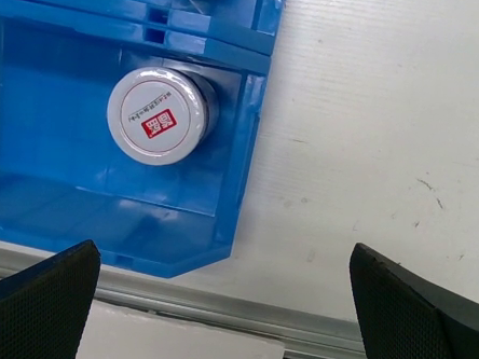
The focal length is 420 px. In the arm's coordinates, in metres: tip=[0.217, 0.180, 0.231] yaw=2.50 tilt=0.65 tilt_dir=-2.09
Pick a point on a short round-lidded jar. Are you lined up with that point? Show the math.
Short round-lidded jar: at (162, 110)
Going straight down, the gripper lands at: (256, 162)
Gap right in the image ≈ -0.054 m
Gap up in the image ≈ 0.046 m
Image right, in the arm's axes = (cos(yaw), sin(yaw)) = (cos(2.50), sin(2.50)) = (-0.801, 0.598)
Image up, in the arm's axes = (-sin(yaw), cos(yaw)) = (-0.598, -0.801)
Move = gap right * image right + gap up * image up = -0.054 * (-0.801, 0.598) + 0.046 * (-0.598, -0.801) = (0.016, -0.069) m
New position = tip + move = (0.217, 0.180) + (0.016, -0.069) = (0.233, 0.111) m
Length of the move = sqrt(0.016^2 + (-0.069)^2) = 0.071 m
Lined up (within 0.02 m)? 0.071 >= 0.02, so no
